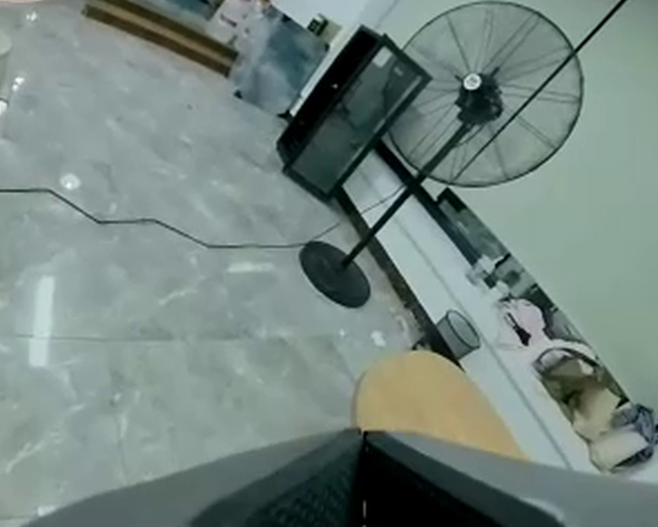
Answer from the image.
(1) need distance pixel x=266, y=77 to pixel x=146, y=269
In inches, please.
Solution: Roughly 86.8 inches.
(2) Which is closer to the camera if you compare pixel x=146, y=269 and pixel x=266, y=77?
Solution: That would be pixel x=146, y=269.
(3) Nearer to camera: the standing fan near x=471, y=97, or pixel x=112, y=405?
Solution: Pixel x=112, y=405 is in front.
(4) Pixel x=404, y=246 and pixel x=112, y=262: which one is nearer to the camera?
Solution: It looks like pixel x=112, y=262 is nearer.
